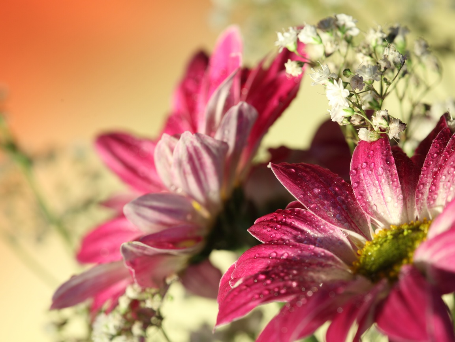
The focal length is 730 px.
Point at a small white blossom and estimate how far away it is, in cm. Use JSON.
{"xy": [337, 94], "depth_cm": 13.9}
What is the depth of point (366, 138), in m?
0.140
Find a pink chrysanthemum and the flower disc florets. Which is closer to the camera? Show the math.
Pink chrysanthemum: pixel (181, 177), depth ≈ 16.5 cm
Flower disc florets: pixel (391, 251), depth ≈ 14.0 cm
Comparison: 14.0 < 16.5
Closer: flower disc florets
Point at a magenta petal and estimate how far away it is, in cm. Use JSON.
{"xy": [277, 277], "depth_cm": 13.3}
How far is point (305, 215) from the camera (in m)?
0.145
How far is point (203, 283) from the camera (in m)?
0.191
